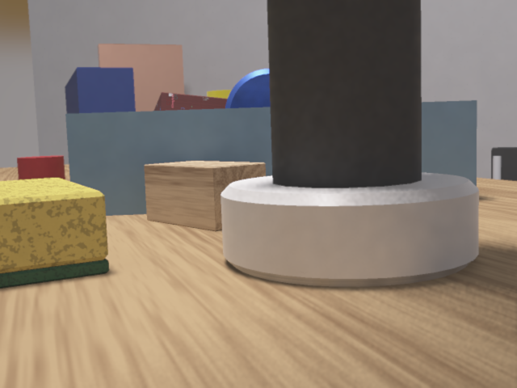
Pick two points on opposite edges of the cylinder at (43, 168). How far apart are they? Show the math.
True size ≈ 4.8 cm
Endpoints: (18, 168), (64, 168)
Size in the image = 64 - 18 = 46 px
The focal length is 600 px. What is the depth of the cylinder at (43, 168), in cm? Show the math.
Distance = focal length · true size / size in the image = 600 · 4.8 / 46 = 62.6 cm
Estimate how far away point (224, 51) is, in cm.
414.3
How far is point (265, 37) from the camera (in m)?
3.932
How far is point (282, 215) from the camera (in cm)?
22.6
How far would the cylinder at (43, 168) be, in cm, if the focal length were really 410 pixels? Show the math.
Distance = focal length · true size / size in the image = 410 · 4.8 / 46 = 42.8 cm
